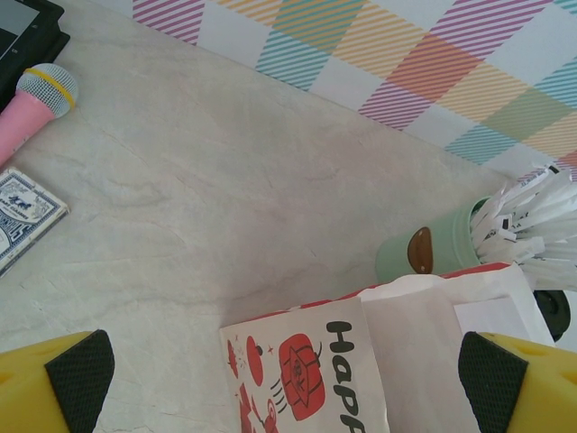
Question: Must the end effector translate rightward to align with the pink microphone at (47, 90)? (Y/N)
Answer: N

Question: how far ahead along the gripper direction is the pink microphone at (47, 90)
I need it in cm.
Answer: 30.8

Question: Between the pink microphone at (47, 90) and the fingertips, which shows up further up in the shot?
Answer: the pink microphone at (47, 90)

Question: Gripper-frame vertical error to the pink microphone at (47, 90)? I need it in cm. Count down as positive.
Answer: -3.2

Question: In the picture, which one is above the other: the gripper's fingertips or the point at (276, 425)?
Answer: the gripper's fingertips

